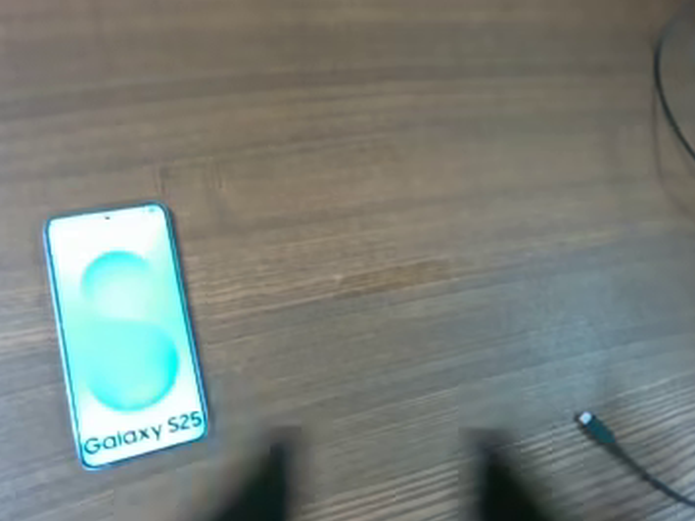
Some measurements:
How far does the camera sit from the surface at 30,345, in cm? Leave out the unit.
37.2

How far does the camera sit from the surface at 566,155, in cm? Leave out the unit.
51.1

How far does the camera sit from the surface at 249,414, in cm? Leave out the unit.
39.6

